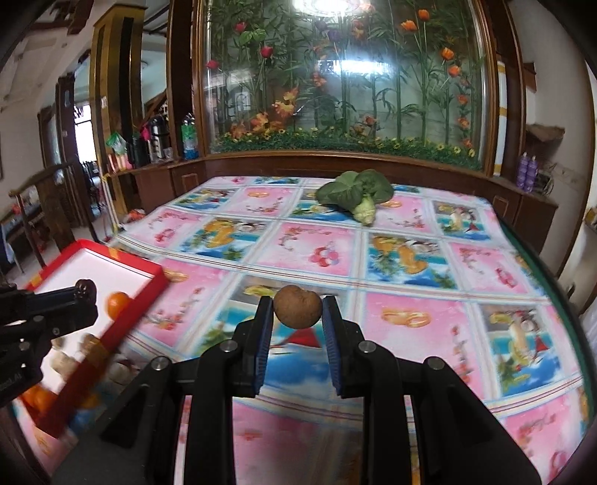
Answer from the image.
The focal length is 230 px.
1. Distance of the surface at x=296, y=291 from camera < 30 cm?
Yes.
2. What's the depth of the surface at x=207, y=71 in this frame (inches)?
About 42.7 in.
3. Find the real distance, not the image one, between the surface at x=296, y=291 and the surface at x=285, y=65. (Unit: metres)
About 1.375 m.
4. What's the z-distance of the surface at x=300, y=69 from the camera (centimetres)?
About 100.1 cm.
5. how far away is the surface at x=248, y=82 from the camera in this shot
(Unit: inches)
About 43.5 in.
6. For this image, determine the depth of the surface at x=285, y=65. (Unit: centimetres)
About 100.5 cm.
